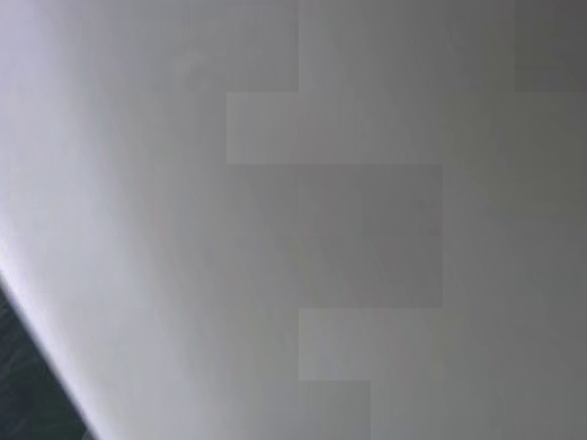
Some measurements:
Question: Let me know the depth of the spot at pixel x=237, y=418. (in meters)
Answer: 0.085 m, roughly.

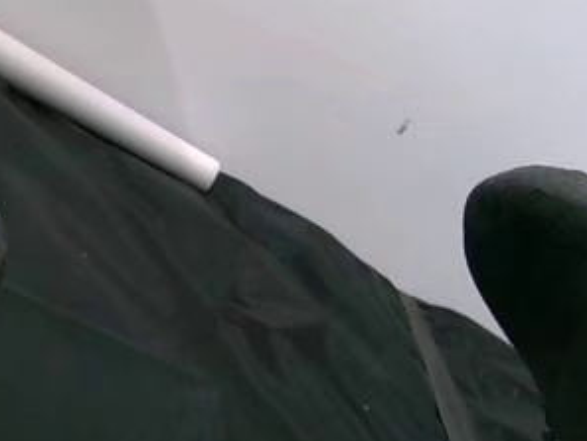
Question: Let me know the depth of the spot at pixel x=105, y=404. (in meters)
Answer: 0.275 m, roughly.

